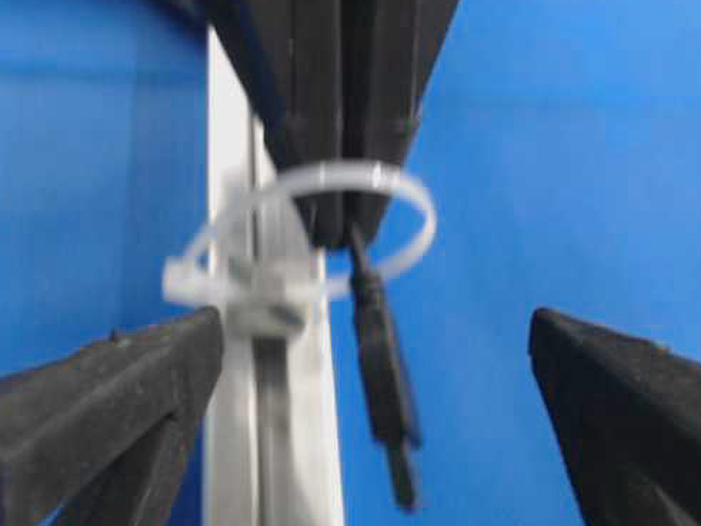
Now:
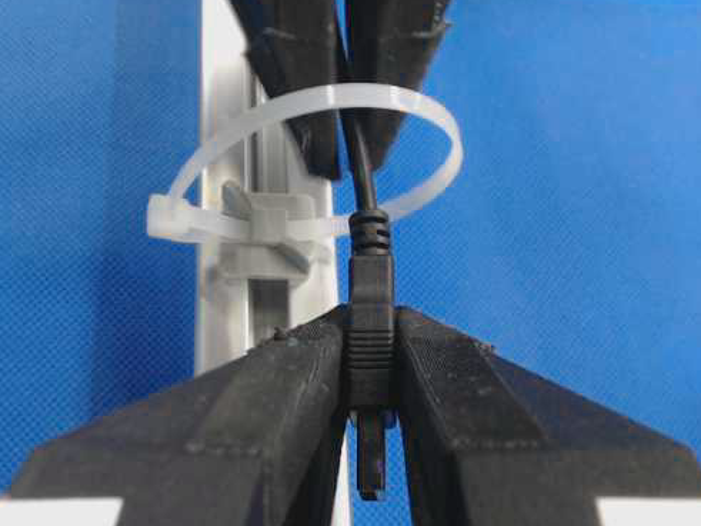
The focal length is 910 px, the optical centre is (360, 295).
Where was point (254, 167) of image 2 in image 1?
[255, 241]
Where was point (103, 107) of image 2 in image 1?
[121, 194]
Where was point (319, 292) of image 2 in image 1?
[313, 348]
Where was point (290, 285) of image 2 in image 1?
[288, 342]
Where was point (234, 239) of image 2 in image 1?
[238, 301]
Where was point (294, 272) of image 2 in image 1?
[292, 331]
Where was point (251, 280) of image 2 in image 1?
[254, 339]
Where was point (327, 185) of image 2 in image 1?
[321, 254]
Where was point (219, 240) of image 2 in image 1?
[224, 302]
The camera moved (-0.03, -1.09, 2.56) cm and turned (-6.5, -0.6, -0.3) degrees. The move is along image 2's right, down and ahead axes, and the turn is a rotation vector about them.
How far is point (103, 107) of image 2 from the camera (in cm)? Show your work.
In image 1: (121, 194)
Lens distortion: small
Corrected for the turn = (121, 194) rotated by (6.5, 0.6, 0.3) degrees = (127, 87)
Disparity in x = 127 - 103 = 24 px
Pixels from centre = 127 - 360 = -233 px
Depth = (focal length * move right - pixels from centre * move ahead) / disparity = (910 * (-0.03) - (-233) * 2.56) / 24 = (-27.3 - (-596.48)) / 24 = 569.18 / 24 = 23.7 cm
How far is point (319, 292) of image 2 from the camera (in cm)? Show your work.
In image 1: (313, 348)
Lens distortion: small
Corrected for the turn = (313, 348) rotated by (6.5, 0.6, 0.3) degrees = (323, 244)
Disparity in y = 244 - 292 = -48 px
Pixels from centre = 244 - 295 = -51 px
Depth = (focal length * move down - pixels from centre * move ahead) / disparity = (910 * (-1.09) - (-51) * 2.56) / (-48) = (-991.9 - (-130.56)) / (-48) = -861.34 / (-48) = 17.9 cm
